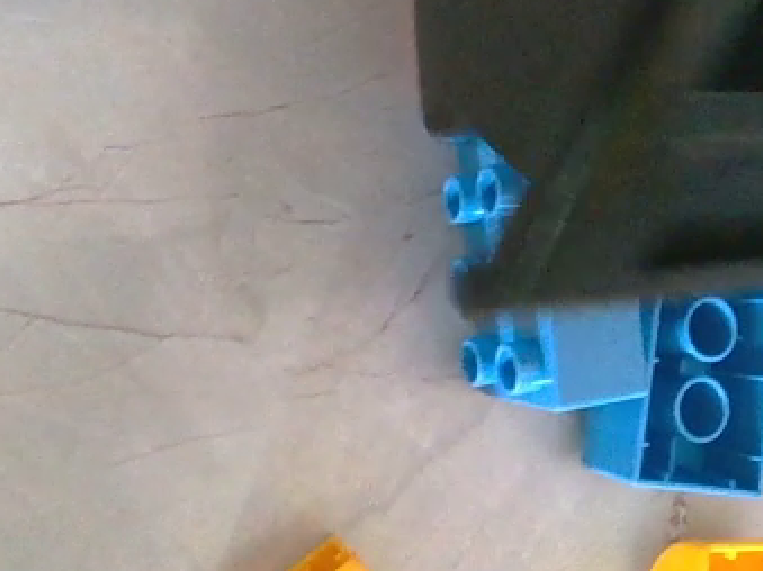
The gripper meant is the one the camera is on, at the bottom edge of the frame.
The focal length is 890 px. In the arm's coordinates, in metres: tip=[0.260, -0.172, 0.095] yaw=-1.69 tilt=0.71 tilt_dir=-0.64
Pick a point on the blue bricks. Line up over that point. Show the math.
Blue bricks: pixel (703, 390)
Going straight down, the gripper lands at: (259, 457)
Error right in the picture: about 0.085 m
Error up in the picture: about 0.010 m
Picture right, in the arm's axes = (cos(yaw), sin(yaw)) = (cos(-1.69), sin(-1.69)) = (-0.119, -0.993)
Picture up, in the arm's axes = (-sin(yaw), cos(yaw)) = (0.993, -0.119)
Move = error right * picture right + error up * picture up = 0.085 * (-0.119, -0.993) + 0.010 * (0.993, -0.119) = (0.000, -0.086) m
Goal = tip + move = (0.260, -0.172) + (0.000, -0.086) = (0.260, -0.258) m
Length of the move = sqrt(0.000^2 + (-0.086)^2) = 0.086 m
Lined up before the move (within 0.02 m)? 0.086 >= 0.02, so no
